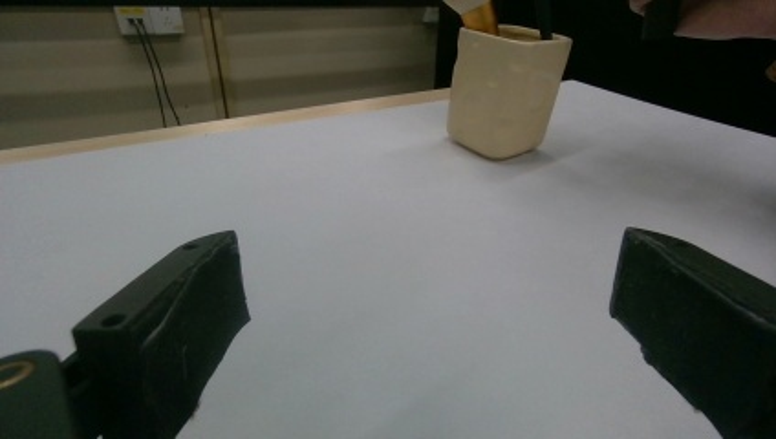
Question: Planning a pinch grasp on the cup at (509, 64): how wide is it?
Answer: 97 mm.

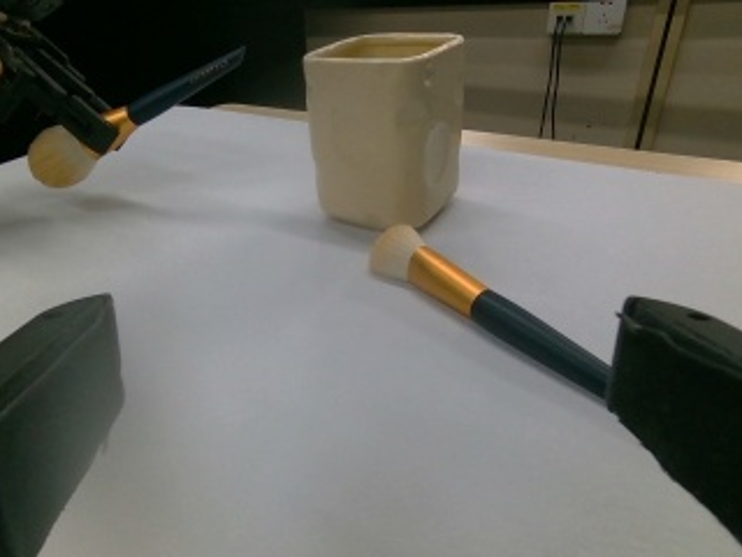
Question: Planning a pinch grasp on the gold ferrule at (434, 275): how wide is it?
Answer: 19 mm.

